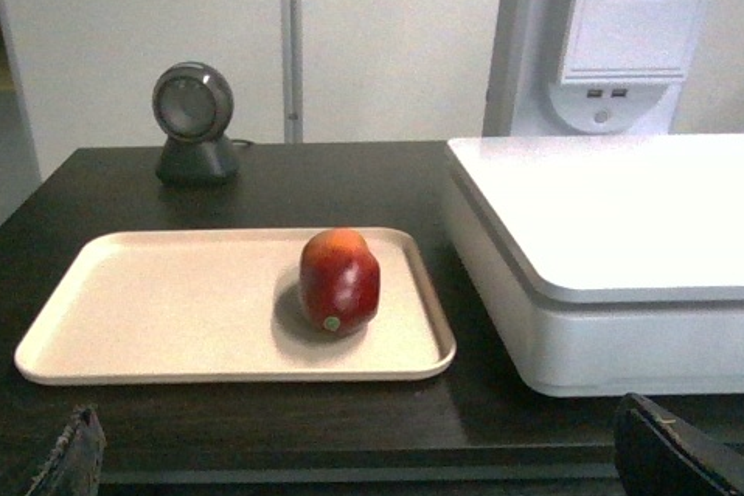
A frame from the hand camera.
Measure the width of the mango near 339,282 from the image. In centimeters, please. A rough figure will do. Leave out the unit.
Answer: 6
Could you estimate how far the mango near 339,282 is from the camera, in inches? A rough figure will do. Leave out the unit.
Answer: 17
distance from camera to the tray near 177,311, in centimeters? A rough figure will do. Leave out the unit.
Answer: 49
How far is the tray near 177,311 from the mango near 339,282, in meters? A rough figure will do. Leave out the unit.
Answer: 0.14
